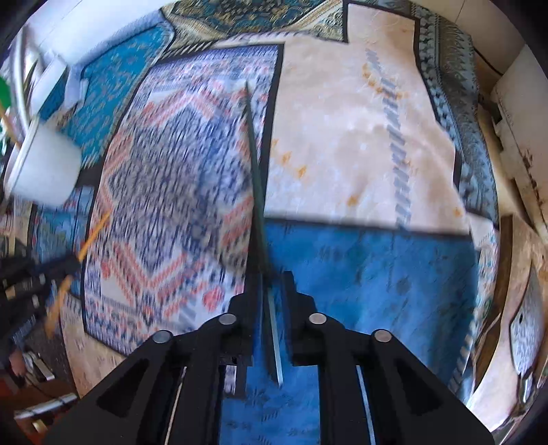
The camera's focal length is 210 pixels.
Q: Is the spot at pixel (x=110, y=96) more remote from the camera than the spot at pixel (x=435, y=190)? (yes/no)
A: yes
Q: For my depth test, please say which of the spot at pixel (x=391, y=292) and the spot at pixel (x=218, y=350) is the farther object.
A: the spot at pixel (x=391, y=292)
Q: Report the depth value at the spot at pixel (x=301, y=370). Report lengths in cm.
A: 11.1 cm
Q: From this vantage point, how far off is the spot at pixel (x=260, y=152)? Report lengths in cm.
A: 13.9 cm
